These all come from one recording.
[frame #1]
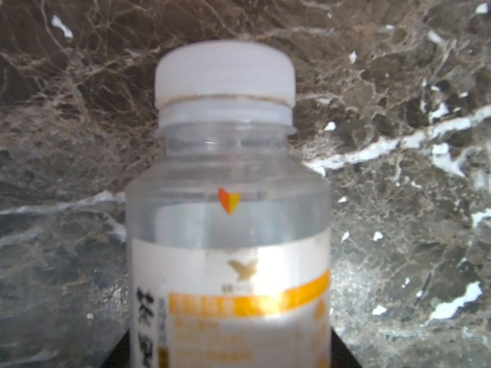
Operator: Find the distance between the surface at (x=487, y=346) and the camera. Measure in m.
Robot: 0.143 metres
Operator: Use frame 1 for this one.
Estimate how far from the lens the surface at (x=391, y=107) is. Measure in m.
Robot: 0.123 metres
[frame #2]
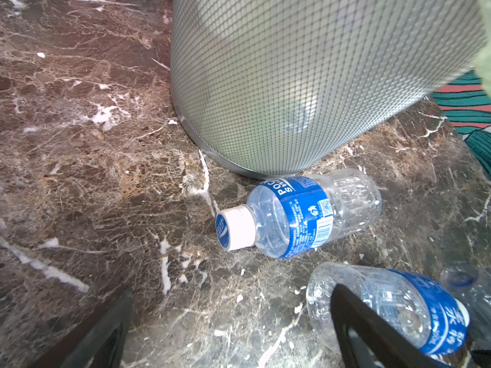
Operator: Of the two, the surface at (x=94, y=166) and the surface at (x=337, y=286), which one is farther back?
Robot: the surface at (x=94, y=166)
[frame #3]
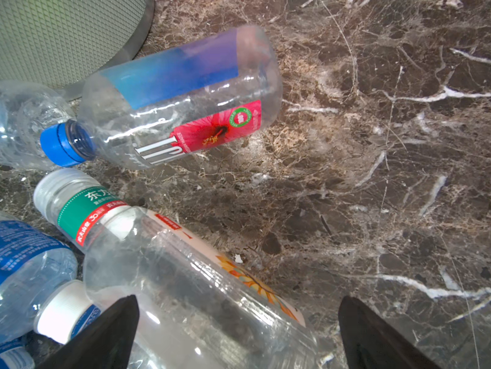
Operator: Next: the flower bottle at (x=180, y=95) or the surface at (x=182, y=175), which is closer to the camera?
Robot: the flower bottle at (x=180, y=95)
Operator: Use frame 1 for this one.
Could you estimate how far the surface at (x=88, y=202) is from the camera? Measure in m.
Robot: 0.099 metres
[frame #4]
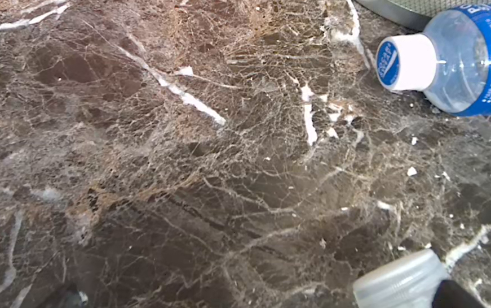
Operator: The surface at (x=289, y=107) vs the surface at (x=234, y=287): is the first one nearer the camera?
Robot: no
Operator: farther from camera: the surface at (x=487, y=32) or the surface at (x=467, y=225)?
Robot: the surface at (x=467, y=225)
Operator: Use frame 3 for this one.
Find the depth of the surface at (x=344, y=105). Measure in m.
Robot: 0.206 metres
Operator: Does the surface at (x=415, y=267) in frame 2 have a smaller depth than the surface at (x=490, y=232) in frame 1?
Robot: no
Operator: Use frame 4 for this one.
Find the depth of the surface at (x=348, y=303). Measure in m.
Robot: 0.207 metres
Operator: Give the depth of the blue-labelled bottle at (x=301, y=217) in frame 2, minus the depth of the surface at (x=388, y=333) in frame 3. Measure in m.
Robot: 0.094 metres
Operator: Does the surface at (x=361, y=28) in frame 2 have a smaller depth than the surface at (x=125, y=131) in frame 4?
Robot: yes
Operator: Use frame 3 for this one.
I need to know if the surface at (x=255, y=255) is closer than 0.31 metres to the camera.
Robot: yes
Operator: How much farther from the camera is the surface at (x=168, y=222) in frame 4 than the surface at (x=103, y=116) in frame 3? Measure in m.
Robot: 0.075 metres
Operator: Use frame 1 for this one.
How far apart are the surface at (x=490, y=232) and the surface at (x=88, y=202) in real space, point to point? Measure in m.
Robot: 0.192 metres
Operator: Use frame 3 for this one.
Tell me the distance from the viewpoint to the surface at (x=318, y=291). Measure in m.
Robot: 0.168 metres
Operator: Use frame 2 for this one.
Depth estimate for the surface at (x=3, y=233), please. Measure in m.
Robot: 0.133 metres
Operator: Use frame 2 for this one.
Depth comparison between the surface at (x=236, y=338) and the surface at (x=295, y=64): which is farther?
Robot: the surface at (x=236, y=338)
